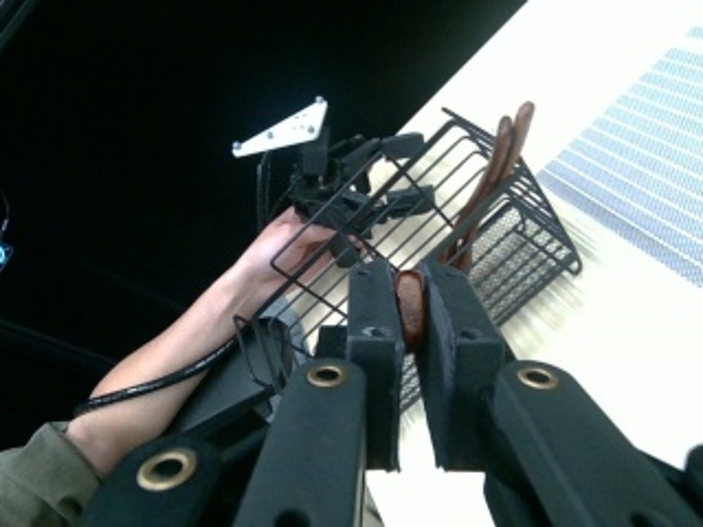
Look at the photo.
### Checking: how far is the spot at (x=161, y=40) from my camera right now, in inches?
The estimated depth of the spot at (x=161, y=40) from the camera is 36.1 in.

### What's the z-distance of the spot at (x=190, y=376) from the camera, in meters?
From the viewpoint of this photo, the spot at (x=190, y=376) is 0.474 m away.

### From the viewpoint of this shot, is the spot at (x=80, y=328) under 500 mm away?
No

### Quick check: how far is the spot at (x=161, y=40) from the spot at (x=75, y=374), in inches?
From the spot at (x=161, y=40) to the spot at (x=75, y=374) it is 32.0 in.

